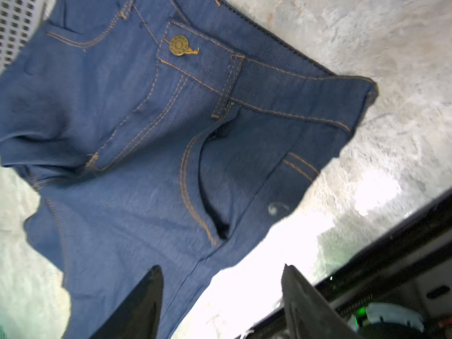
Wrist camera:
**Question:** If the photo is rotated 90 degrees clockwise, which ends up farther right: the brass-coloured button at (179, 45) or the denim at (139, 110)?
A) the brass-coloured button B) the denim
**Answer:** A)

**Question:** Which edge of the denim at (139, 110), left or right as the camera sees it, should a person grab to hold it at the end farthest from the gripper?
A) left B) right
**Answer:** A)

